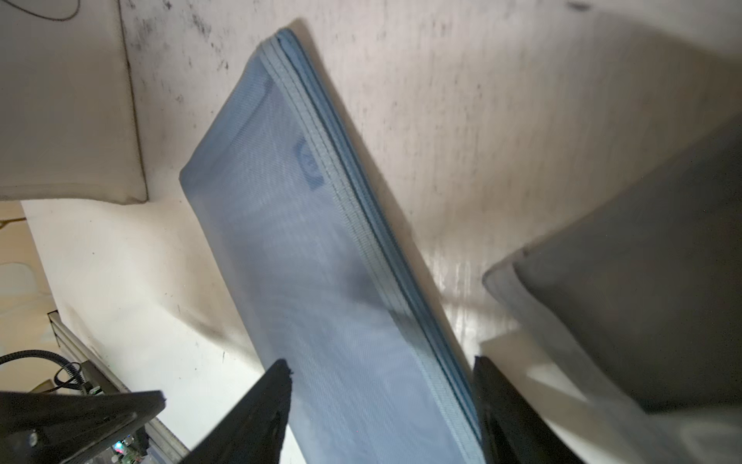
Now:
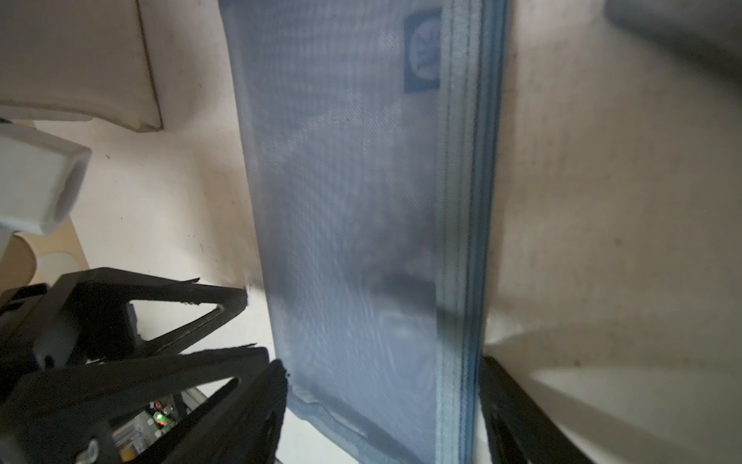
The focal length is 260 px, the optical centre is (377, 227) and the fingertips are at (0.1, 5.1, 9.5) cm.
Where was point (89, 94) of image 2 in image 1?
[79, 177]
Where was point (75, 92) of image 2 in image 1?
[65, 177]
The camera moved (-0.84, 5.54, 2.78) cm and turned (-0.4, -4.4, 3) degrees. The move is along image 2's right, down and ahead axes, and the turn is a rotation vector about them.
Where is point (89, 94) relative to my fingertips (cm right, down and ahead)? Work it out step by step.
Same point in image 1: (79, 177)
Lens distortion: small
Corrected for the turn = (79, 177) rotated by (0.4, 4.4, -3) degrees = (119, 193)
Disparity in y = 193 - 94 = 99 px
Pixels from centre = 193 - 227 = -34 px
Depth = (focal length * move down - pixels from centre * move ahead) / disparity = (260 * 5.54 - (-34) * 2.78) / 99 = (1440.4 - (-94.52)) / 99 = 1534.92 / 99 = 15.5 cm
Right of the camera: about -17.3 cm
Down from the camera: about -7.4 cm
Offset = (right, down, depth) - fingertips = (-17.3, -7.4, 15.5) - (0.1, 5.1, 9.5) = (-17.4, -12.5, 6.0) cm
Would closing now pinch that exact spot? no
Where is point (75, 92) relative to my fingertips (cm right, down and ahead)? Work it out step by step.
Same point in image 1: (65, 177)
Lens distortion: small
Corrected for the turn = (65, 177) rotated by (0.4, 4.4, -3) degrees = (107, 194)
Disparity in y = 194 - 92 = 102 px
Pixels from centre = 194 - 227 = -33 px
Depth = (focal length * move down - pixels from centre * move ahead) / disparity = (260 * 5.54 - (-33) * 2.78) / 102 = (1440.4 - (-91.74)) / 102 = 1532.14 / 102 = 15.0 cm
Right of the camera: about -17.5 cm
Down from the camera: about -7.3 cm
Offset = (right, down, depth) - fingertips = (-17.5, -7.3, 15.0) - (0.1, 5.1, 9.5) = (-17.6, -12.4, 5.5) cm
Would closing now pinch that exact spot? no
